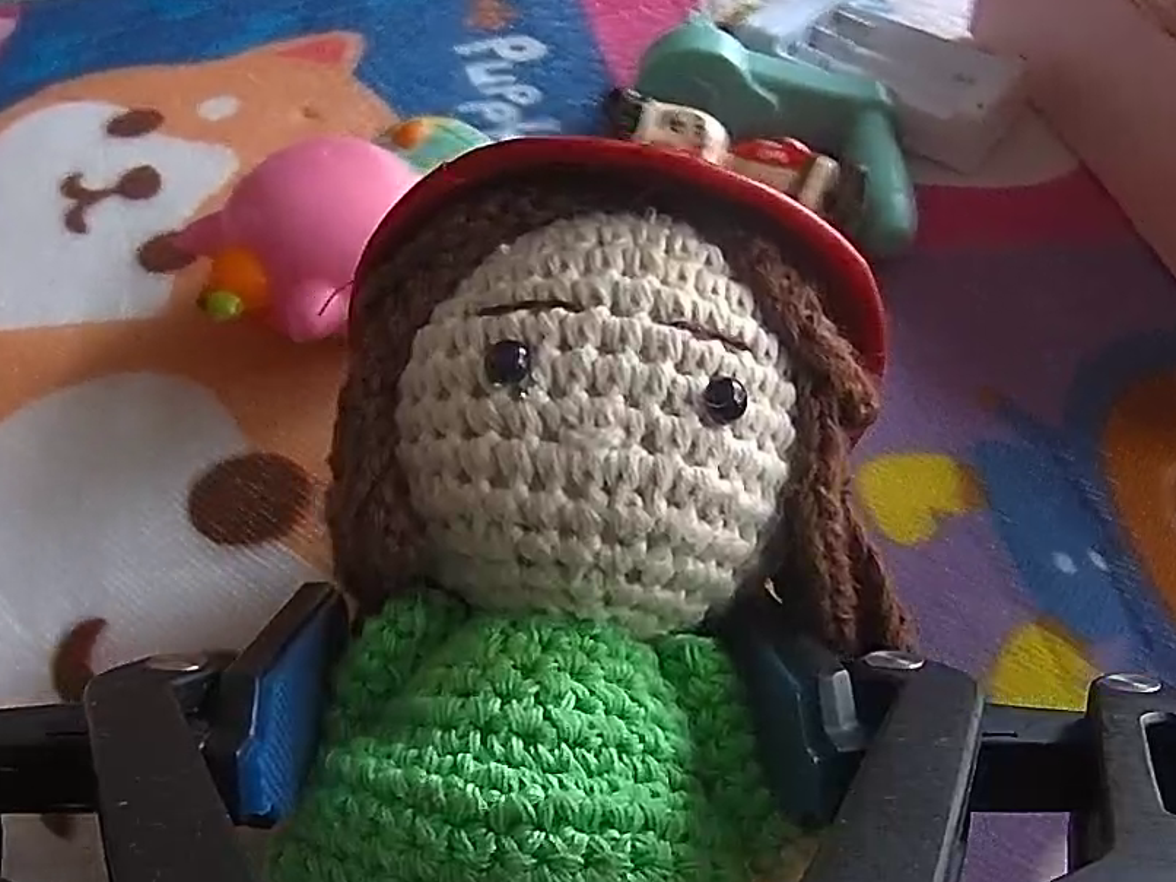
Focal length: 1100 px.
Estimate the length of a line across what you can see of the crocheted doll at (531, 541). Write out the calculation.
Real span ~ 7.0 cm
Edge pixels: (329, 512), (891, 593)
Span in pixels = sqrt((891 - 329)**2 + (593 - 512)**2) = 568 px
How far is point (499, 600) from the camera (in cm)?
12.3
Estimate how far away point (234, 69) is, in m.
0.312
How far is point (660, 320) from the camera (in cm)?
12.4
